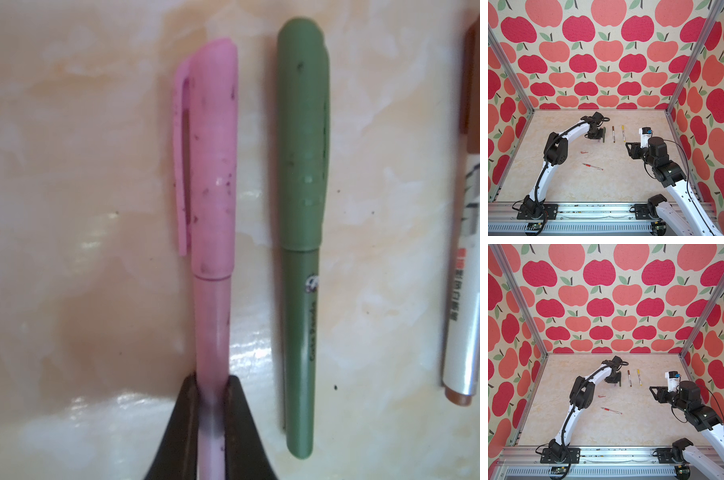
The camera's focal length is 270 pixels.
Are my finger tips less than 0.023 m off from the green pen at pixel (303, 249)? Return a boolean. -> false
